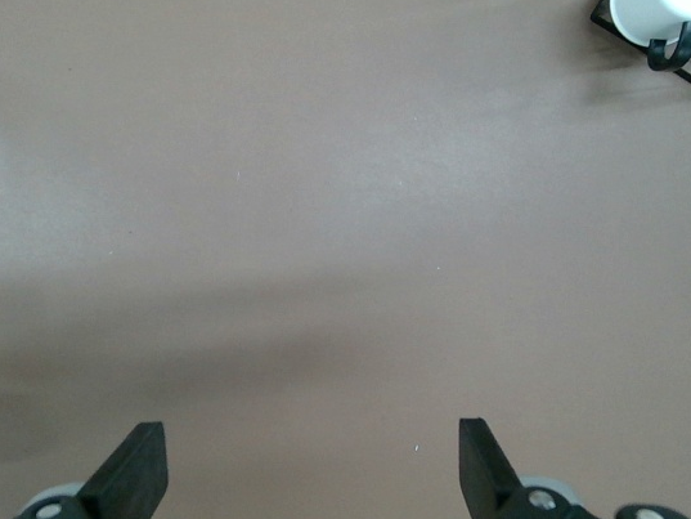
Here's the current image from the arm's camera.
3D dist the point at column 608, row 304 to the point at column 608, row 488 = 23.5 centimetres
the point at column 608, row 488 distance from viewpoint = 62.6 centimetres
the point at column 95, row 110 depth from viewpoint = 59.5 centimetres
the point at column 484, row 14 distance from the point at column 95, row 110 = 47.6 centimetres
viewer distance to the point at column 146, row 371 = 62.9 centimetres
measured distance the point at column 50, row 231 to the point at column 399, row 394 = 47.7 centimetres
the point at column 399, row 394 camera range = 62.2 centimetres
